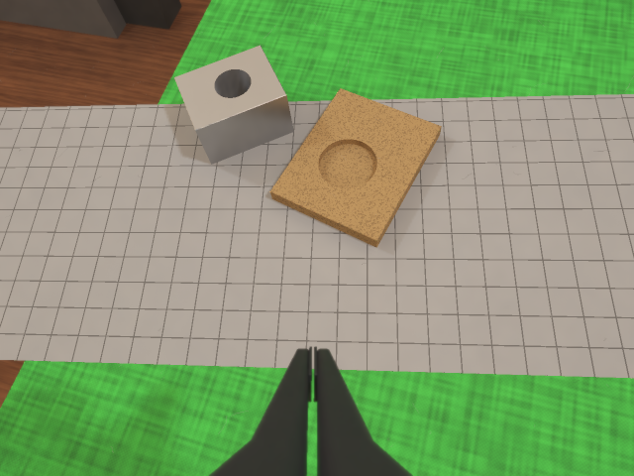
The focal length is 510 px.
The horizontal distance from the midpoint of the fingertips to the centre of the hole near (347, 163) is 18.9 cm.
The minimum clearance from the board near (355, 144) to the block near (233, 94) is 1.8 cm.
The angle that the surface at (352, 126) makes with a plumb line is 90°.
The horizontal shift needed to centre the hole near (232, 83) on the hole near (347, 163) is 10.2 cm.
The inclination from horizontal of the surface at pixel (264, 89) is 0°.
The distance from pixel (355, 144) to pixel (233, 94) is 11.0 cm.
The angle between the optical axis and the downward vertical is 26°.
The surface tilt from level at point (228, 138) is 90°.
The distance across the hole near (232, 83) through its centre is 2.9 cm.
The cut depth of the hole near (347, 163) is 0.6 cm.
